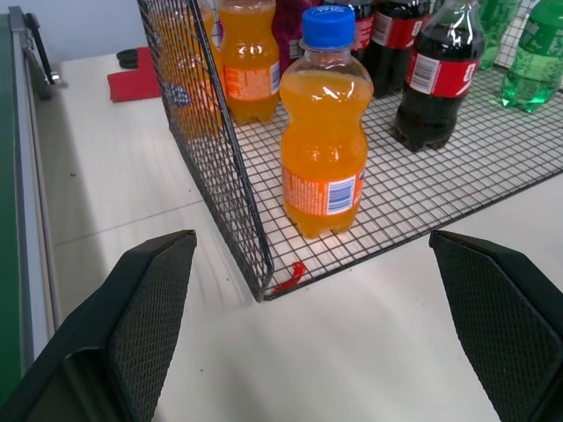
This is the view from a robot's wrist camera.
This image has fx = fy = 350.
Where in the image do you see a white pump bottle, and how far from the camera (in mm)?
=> not visible
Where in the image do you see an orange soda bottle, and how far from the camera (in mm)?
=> [326, 124], 218 mm
